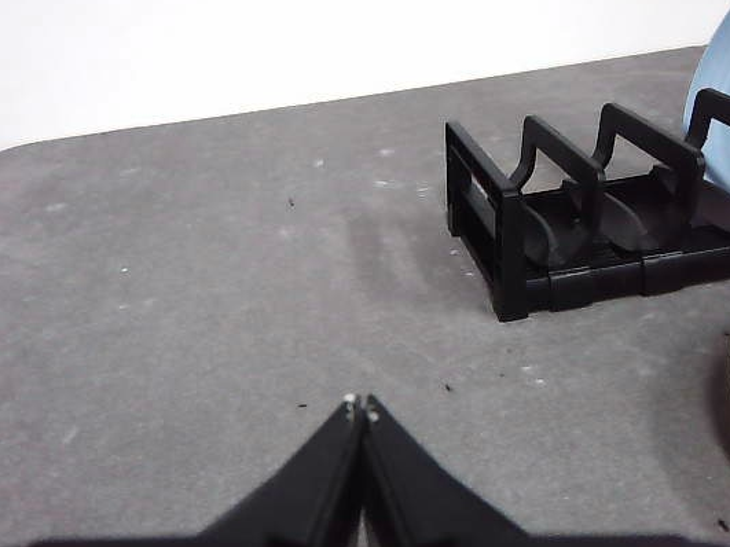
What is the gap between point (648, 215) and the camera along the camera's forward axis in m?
0.420

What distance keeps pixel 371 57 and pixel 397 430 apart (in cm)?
69.2

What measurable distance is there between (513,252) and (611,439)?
10.6cm

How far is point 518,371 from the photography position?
31.4 centimetres

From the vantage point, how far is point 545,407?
0.292 metres

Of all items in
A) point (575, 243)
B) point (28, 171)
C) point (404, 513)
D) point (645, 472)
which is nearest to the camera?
point (404, 513)

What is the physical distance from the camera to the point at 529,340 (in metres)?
0.335

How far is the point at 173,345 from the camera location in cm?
36.4

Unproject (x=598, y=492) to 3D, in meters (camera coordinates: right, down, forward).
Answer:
(0.093, 0.088, 0.248)

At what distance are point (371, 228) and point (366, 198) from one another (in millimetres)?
54

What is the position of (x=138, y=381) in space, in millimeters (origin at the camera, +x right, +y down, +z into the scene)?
(-124, 59, 339)

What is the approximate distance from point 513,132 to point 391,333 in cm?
32.2

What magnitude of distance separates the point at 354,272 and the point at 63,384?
18.5 centimetres

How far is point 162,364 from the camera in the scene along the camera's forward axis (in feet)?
1.146

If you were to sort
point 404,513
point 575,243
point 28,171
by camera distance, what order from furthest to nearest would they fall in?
point 28,171 → point 575,243 → point 404,513

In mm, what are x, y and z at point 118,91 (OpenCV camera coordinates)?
(-285, -211, 730)

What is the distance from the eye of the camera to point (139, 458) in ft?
0.952

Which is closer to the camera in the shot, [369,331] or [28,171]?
[369,331]

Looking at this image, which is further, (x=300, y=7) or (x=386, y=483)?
(x=300, y=7)

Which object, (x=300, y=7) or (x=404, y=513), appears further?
(x=300, y=7)

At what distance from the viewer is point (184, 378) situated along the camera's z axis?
338 millimetres

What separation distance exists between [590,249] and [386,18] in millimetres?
471

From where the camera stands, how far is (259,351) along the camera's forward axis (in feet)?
1.154
